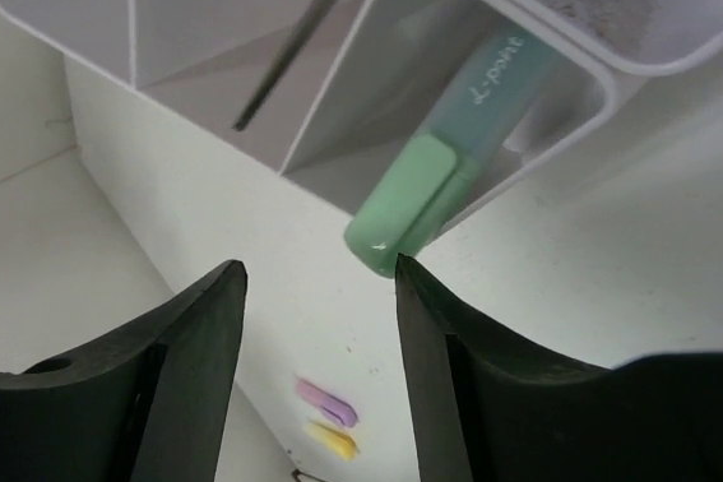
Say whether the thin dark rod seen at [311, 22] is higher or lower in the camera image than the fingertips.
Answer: higher
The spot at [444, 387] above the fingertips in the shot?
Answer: no
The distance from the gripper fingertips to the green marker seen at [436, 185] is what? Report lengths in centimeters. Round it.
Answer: 4
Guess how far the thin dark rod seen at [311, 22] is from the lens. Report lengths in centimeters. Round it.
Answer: 8
